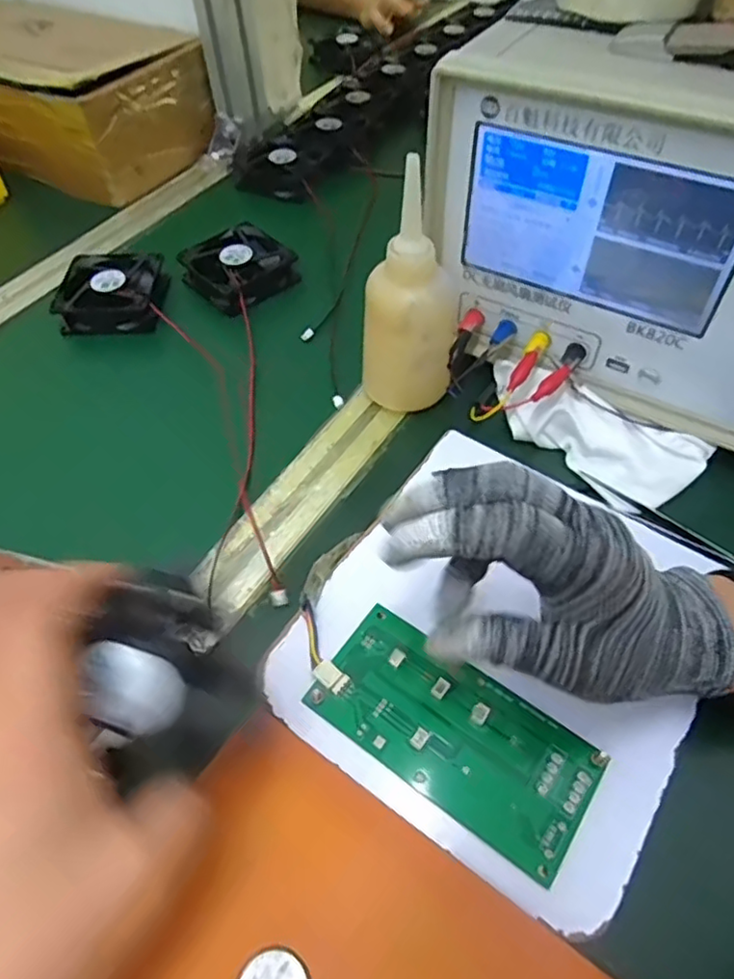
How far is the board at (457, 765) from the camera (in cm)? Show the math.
Edge pixels: (338, 652), (579, 825)
Actual span: about 14.3 cm
Span in pixels = sqrt((579 - 338)^2 + (825 - 652)^2) = 297 px
Focal length: about 620 px
Depth = focal length * actual span / span in pixels = 620 * 14.3 / 297 = 29.9 cm
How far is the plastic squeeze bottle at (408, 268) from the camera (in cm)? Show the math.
Edge pixels: (416, 153), (407, 414)
Actual span: about 16.9 cm
Span in pixels = sqrt((416 - 407)^2 + (414 - 153)^2) = 261 px
Depth = focal length * actual span / span in pixels = 620 * 16.9 / 261 = 40.1 cm
